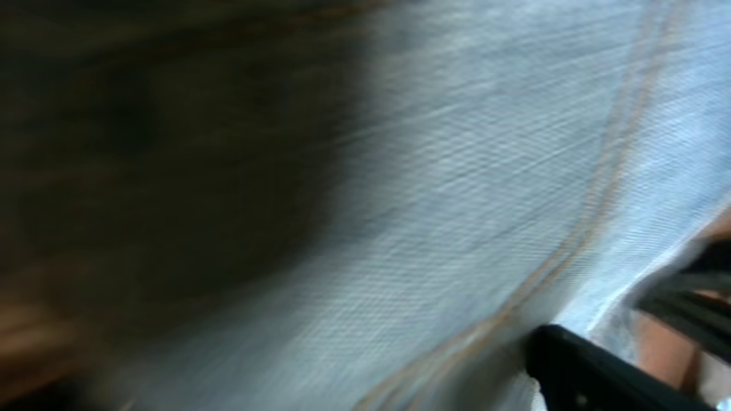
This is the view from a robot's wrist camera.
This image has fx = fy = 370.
As far as I can tell, pixel (x=169, y=356) is 7.7 cm from the camera.
